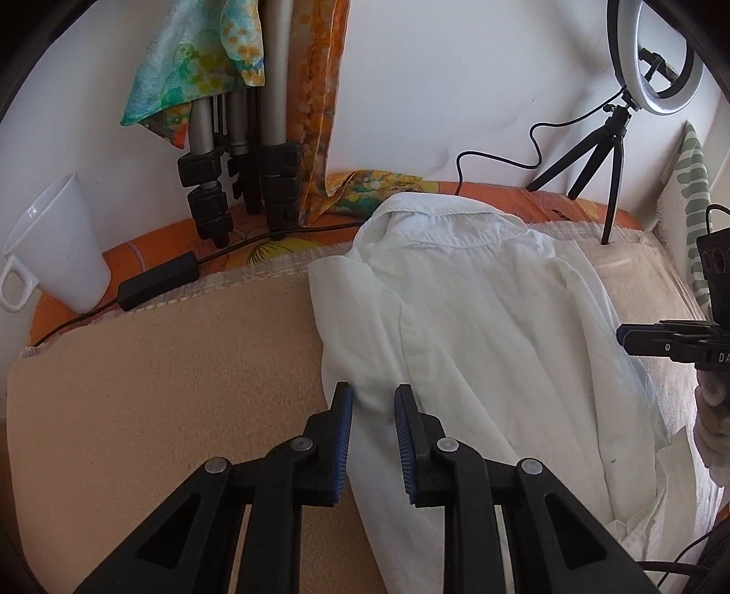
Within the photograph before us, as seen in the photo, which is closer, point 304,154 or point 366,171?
point 304,154

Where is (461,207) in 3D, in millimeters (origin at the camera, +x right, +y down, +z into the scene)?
(79, -91, 219)

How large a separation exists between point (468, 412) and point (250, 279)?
5.90 inches

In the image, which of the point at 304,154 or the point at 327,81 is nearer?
the point at 327,81

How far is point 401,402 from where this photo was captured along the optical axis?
107 mm

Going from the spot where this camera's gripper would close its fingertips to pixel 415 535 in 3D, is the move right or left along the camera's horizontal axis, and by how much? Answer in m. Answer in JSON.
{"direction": "right", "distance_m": 0.020}

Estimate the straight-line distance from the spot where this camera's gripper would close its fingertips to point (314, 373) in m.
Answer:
0.028

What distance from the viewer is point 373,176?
0.235 meters

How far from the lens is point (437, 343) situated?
13.9cm

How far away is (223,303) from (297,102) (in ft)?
0.429

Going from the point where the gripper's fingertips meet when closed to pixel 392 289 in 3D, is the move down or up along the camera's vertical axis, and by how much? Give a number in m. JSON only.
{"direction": "up", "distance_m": 0.049}

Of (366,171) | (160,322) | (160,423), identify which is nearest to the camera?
(160,423)

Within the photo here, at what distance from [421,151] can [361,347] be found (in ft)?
0.696

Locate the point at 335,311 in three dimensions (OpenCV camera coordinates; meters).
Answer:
(-0.016, -0.002, 0.137)

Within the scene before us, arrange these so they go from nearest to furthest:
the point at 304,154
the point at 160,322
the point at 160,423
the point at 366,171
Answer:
1. the point at 160,423
2. the point at 160,322
3. the point at 304,154
4. the point at 366,171

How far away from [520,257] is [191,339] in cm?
23.5

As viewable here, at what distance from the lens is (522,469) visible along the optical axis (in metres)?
0.064

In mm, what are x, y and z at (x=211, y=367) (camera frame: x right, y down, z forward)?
(-82, 28, 130)

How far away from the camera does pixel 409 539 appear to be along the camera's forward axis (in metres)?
0.092

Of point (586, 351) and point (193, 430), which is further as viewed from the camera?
point (586, 351)

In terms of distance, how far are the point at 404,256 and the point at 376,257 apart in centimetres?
1.8

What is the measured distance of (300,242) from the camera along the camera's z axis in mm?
195

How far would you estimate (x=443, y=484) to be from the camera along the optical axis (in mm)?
66

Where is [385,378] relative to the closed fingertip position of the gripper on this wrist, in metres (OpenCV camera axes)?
(0.008, -0.005, -0.002)

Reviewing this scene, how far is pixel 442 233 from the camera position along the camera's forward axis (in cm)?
19.7

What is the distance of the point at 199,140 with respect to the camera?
0.388 ft

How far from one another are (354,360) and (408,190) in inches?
7.12
